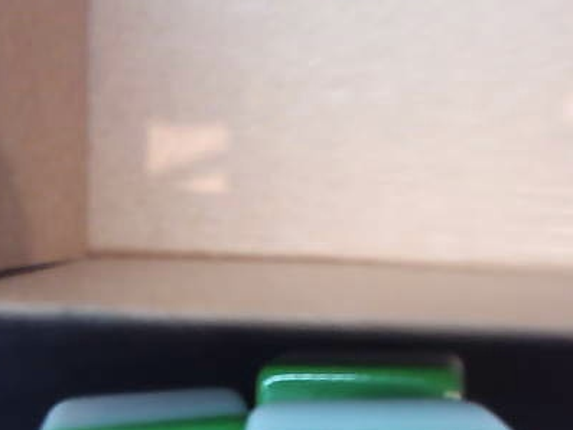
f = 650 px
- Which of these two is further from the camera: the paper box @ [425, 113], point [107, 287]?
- That would be the paper box @ [425, 113].
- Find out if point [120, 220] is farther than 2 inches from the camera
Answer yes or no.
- Yes
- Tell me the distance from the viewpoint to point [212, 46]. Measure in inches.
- Depth: 4.8 inches.
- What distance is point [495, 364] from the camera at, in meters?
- The depth is 0.125 meters.
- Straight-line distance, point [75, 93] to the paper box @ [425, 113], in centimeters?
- It's about 6.2 centimeters.
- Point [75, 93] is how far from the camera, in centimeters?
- Roughly 11.5 centimeters from the viewpoint.
